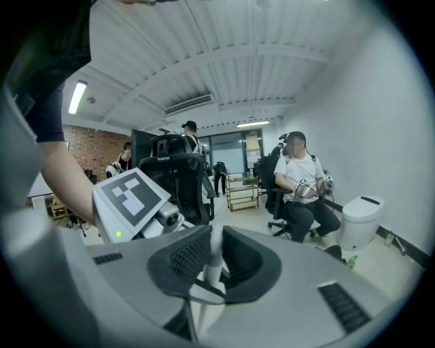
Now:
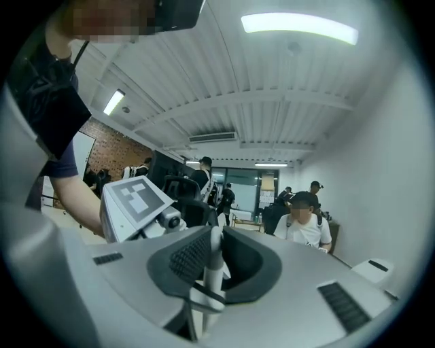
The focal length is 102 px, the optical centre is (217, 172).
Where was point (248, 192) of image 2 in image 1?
[235, 155]
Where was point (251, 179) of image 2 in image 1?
[236, 143]
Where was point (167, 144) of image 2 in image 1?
[142, 125]
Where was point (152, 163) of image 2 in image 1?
[133, 144]
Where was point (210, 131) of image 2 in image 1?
[184, 99]
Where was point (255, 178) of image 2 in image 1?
[240, 141]
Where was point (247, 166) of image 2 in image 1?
[230, 130]
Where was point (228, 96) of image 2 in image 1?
[198, 57]
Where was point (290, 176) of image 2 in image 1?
[273, 133]
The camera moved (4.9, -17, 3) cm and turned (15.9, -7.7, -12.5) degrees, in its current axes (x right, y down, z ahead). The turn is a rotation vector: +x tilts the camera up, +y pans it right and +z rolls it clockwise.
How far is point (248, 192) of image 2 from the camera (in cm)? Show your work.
In image 1: (235, 155)
Lens distortion: small
Without the rotation = (235, 155) rotated by (-15.9, 7.7, 12.5) degrees = (250, 189)
Parallax in y = 189 - 192 = -3 px, too small to triangulate
Depth ≈ 462.0 cm
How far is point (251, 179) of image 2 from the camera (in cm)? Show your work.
In image 1: (236, 143)
Lens distortion: small
Without the rotation = (236, 143) rotated by (-15.9, 7.7, 12.5) degrees = (253, 178)
Parallax in x = 253 - 251 = 2 px, too small to triangulate
Depth ≈ 463.3 cm
